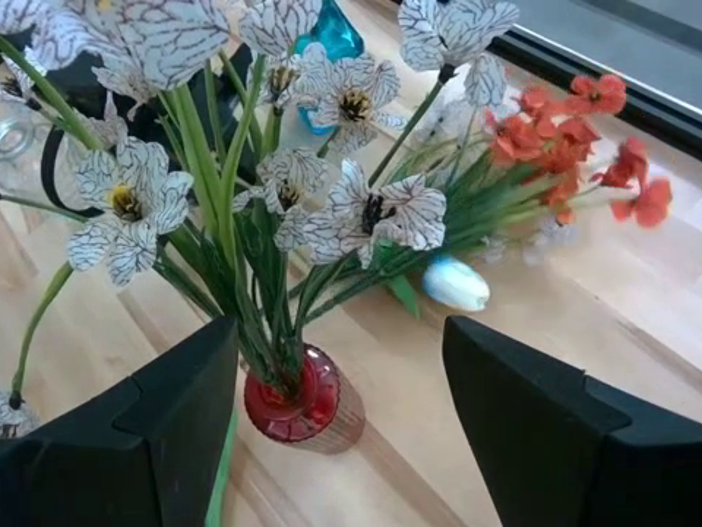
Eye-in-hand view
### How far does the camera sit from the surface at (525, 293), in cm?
36cm

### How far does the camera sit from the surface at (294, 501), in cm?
32cm

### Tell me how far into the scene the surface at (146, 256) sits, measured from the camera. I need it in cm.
11cm

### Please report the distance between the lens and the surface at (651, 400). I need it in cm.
32cm

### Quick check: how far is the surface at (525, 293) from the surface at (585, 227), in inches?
3in

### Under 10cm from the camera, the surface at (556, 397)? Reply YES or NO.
YES

